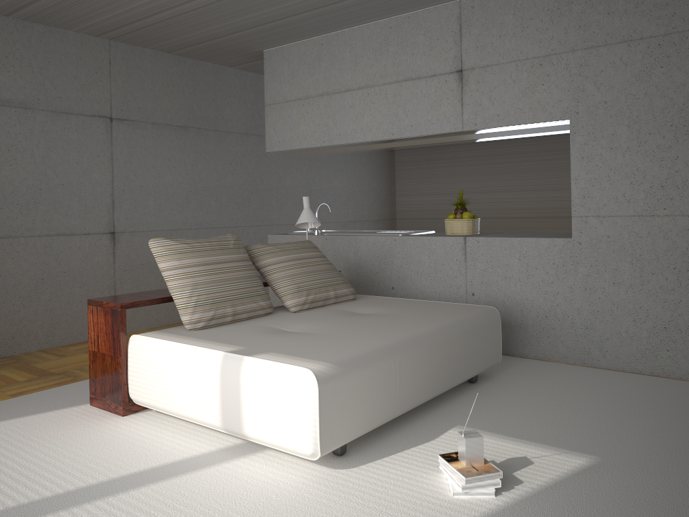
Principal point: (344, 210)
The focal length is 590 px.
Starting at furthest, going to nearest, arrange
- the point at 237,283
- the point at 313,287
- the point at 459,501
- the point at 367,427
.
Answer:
the point at 313,287 > the point at 237,283 > the point at 367,427 > the point at 459,501

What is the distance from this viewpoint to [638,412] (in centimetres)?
364

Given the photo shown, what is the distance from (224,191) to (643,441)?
5.56 meters

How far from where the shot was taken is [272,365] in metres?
3.00

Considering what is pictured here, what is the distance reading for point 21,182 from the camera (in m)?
5.61

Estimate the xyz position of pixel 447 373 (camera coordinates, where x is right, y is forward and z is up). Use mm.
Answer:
(658, 3813, -1045)

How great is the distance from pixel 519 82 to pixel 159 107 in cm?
401

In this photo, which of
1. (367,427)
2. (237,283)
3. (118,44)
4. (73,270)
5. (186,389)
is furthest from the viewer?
(118,44)

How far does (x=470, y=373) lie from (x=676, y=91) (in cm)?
251

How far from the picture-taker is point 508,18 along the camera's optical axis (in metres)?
5.07

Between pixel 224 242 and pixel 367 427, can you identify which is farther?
pixel 224 242

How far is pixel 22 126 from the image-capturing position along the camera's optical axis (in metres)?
5.62

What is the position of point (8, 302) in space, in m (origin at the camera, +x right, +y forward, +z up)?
(-3.10, 5.49, -0.85)

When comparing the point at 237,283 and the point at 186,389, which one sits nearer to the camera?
the point at 186,389

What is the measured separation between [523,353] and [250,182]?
169 inches

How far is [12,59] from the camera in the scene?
5558mm

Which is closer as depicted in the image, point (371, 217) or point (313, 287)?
point (313, 287)

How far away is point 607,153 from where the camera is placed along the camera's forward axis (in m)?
4.59

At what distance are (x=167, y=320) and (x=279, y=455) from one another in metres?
4.09

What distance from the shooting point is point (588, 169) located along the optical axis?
468 cm

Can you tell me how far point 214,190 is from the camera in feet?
24.3

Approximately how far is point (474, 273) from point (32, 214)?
4180 mm

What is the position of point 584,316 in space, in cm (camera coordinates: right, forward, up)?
(190, 472, -83)
